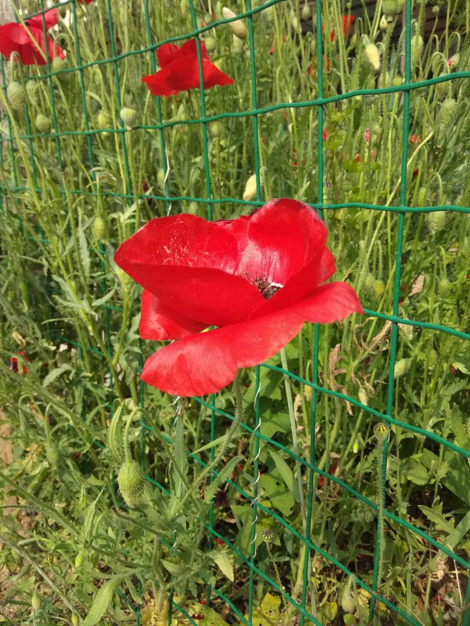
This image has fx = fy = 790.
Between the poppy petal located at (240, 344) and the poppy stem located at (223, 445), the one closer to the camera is the poppy petal.
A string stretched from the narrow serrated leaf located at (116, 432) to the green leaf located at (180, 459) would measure six centimetres.
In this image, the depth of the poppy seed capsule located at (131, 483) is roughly thirty-three centimetres.
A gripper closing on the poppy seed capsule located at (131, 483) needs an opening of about one centimetre.
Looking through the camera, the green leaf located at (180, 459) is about thirty-nine centimetres away.
